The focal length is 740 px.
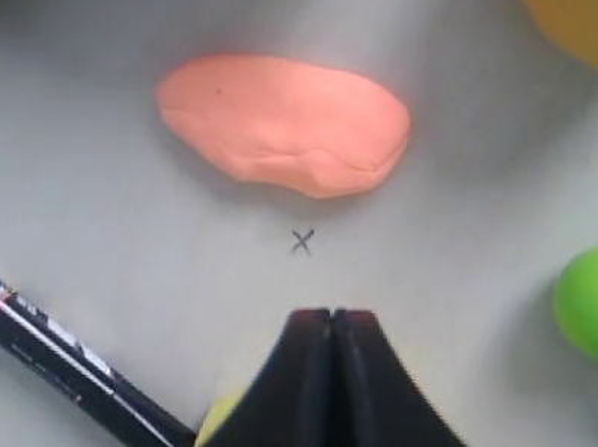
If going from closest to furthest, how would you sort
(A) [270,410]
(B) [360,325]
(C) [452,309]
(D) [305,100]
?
(A) [270,410]
(B) [360,325]
(D) [305,100]
(C) [452,309]

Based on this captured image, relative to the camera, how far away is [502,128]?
209 mm

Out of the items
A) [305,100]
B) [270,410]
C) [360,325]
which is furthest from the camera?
[305,100]

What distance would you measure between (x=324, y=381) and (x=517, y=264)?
0.139 meters

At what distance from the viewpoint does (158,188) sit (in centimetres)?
22.5

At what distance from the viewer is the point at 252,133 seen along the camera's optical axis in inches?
8.10

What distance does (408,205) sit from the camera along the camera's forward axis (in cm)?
21.8

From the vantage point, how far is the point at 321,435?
0.086 metres

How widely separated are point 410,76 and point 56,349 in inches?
5.23

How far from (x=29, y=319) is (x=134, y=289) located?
3.1 cm

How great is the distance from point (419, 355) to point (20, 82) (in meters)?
0.145

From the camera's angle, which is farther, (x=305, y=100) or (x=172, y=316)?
(x=172, y=316)

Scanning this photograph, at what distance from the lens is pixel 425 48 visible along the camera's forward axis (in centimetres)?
20.5

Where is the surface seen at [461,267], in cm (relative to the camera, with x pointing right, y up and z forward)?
(4.9, -1.3, 22.1)

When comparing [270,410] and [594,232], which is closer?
[270,410]

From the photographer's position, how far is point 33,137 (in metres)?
0.225

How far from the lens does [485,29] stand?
20.2cm

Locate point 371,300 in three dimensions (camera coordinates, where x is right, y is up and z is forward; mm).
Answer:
(22, -23, 227)

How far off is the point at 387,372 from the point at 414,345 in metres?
0.137

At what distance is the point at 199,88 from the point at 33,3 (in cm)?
5.5

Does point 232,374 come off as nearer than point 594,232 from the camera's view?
No

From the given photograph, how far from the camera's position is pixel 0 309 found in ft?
0.747

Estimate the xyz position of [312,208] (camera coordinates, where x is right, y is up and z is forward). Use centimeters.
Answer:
(0.4, 0.5, 22.1)
